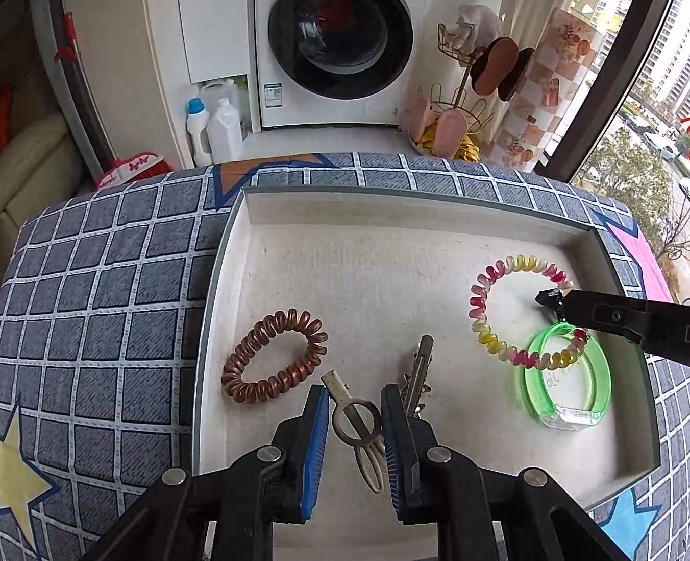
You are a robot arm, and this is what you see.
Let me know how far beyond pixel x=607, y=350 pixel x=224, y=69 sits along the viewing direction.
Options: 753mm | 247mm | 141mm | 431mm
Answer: 753mm
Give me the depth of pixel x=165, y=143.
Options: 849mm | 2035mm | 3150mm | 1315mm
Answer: 849mm
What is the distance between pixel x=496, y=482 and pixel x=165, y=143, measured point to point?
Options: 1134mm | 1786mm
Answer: 1134mm
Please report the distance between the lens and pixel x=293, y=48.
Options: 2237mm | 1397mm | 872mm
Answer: 872mm
